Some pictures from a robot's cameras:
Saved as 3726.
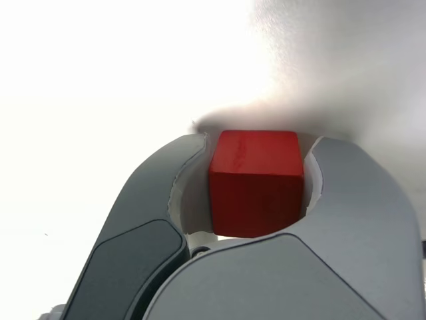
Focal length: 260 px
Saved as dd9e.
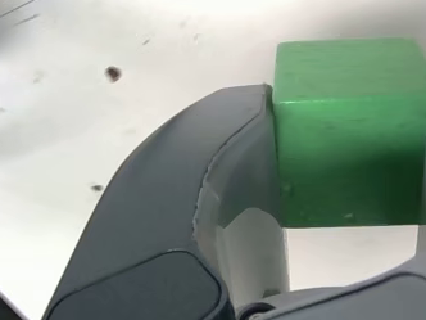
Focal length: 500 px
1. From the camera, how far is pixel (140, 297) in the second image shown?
Estimated at 7.3 cm.
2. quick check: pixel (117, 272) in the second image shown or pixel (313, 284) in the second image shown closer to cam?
Closer: pixel (117, 272) in the second image shown
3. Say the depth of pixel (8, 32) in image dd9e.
Depth: 33.8 cm.
